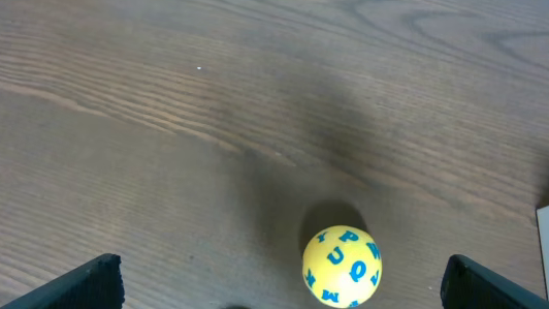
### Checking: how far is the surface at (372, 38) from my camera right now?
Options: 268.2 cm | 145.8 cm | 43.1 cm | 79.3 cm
43.1 cm

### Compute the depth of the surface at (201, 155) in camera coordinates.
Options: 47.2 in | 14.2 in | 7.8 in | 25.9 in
14.2 in

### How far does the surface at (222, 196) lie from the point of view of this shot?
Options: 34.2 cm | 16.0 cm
34.2 cm

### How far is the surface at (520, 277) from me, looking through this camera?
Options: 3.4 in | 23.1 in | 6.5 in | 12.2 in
12.2 in

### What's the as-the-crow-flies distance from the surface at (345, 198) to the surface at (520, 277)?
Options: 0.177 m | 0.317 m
0.177 m

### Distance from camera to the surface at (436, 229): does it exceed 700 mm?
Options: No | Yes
No

